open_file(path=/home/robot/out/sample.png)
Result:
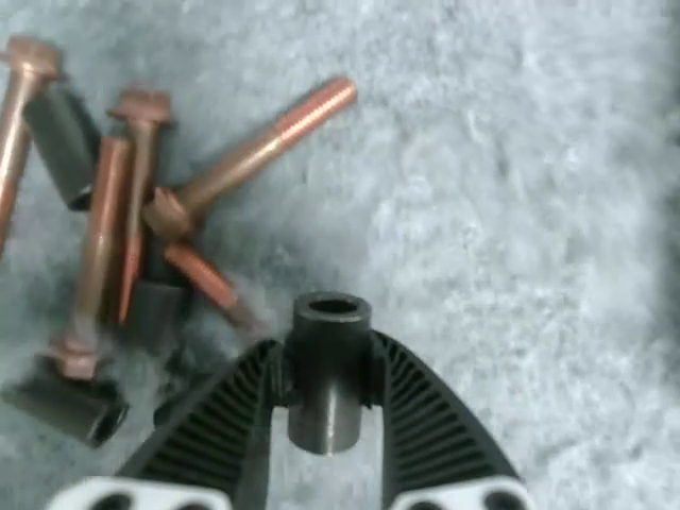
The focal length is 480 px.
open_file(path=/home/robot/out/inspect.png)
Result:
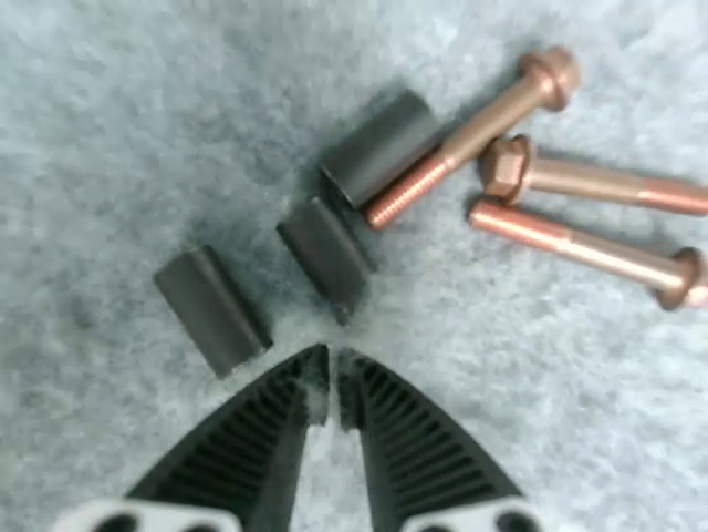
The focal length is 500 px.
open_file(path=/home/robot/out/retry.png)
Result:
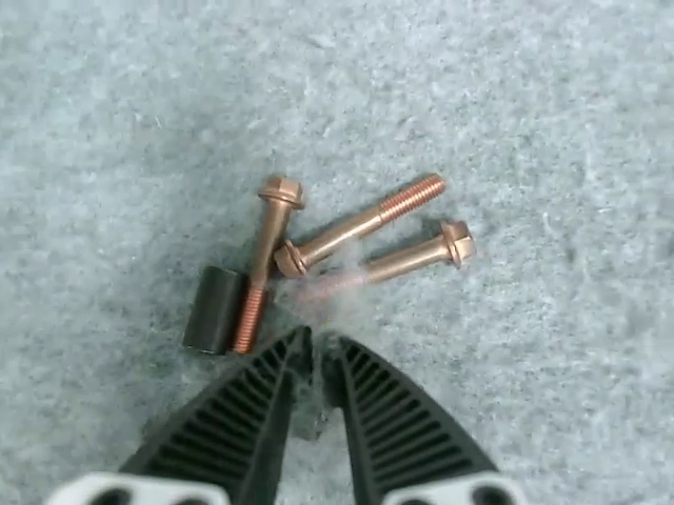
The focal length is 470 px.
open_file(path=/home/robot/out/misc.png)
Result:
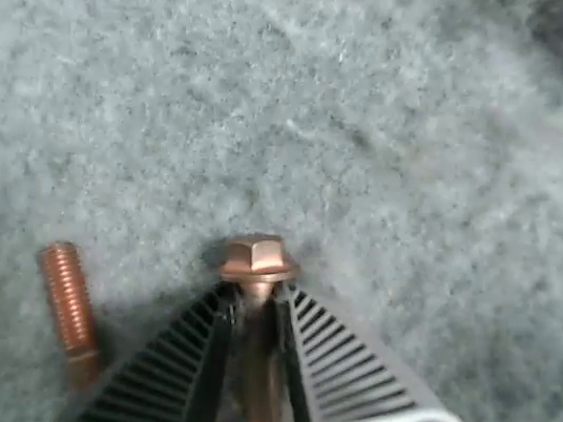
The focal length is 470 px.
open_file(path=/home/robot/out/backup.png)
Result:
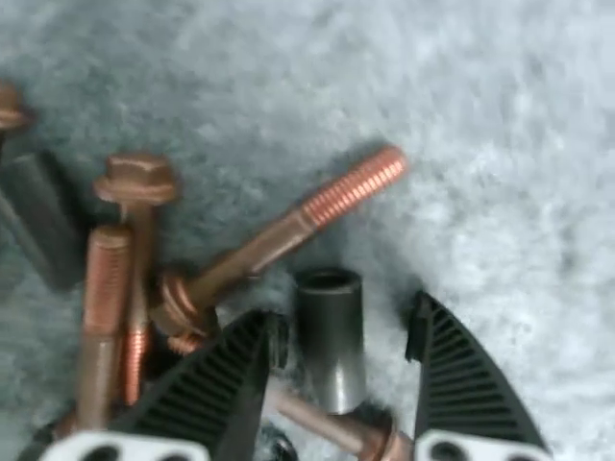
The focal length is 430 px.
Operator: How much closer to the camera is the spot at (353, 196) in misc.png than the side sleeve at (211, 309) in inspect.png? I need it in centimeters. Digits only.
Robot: 2.9
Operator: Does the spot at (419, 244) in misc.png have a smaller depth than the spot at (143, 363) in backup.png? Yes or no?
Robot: yes
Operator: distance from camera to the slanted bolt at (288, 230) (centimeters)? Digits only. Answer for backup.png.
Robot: 11.7
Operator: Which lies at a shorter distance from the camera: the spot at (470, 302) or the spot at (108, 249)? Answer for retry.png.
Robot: spot at (470, 302)
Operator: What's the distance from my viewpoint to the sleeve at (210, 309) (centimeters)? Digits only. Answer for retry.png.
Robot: 18.9
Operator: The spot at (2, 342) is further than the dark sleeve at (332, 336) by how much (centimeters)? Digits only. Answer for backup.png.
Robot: 2.3
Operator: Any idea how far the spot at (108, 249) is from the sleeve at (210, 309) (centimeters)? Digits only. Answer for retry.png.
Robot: 6.7
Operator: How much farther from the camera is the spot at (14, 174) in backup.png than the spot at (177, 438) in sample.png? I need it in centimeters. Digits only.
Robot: 2.4
